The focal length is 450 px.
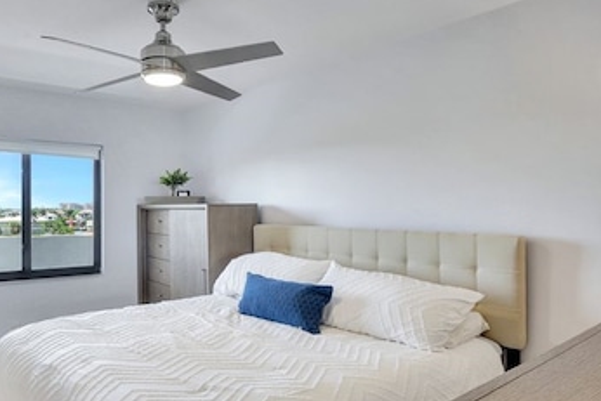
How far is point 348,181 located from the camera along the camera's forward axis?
3.52 meters

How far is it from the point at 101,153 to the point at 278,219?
1.95 meters

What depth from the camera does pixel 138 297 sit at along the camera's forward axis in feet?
15.1

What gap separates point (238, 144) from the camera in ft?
14.6

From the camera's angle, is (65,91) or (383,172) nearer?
(383,172)

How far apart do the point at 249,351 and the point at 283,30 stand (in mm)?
1951

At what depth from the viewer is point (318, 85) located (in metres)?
3.73

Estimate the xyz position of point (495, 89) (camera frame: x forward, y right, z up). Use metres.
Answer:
(2.81, 1.08, 0.63)

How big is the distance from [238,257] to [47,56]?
7.04 ft

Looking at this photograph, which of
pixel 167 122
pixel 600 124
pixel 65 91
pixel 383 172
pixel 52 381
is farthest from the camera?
pixel 167 122

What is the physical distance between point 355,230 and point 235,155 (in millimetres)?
1676

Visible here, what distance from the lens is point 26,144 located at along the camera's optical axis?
380 cm

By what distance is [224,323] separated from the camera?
2.60 metres

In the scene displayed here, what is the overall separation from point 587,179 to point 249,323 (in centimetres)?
192

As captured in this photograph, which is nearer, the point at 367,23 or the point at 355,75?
the point at 367,23

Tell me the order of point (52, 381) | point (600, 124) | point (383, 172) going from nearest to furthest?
1. point (52, 381)
2. point (600, 124)
3. point (383, 172)

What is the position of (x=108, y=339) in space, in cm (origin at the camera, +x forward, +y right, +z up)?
(215, -100, -72)

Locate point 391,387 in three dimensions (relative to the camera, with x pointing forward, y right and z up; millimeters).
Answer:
(1891, 356, -776)

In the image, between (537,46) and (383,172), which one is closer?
(537,46)

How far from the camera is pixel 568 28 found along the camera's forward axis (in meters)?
2.56

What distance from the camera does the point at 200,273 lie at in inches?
152

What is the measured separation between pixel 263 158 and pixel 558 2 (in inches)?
94.4

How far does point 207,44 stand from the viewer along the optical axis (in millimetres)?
2968
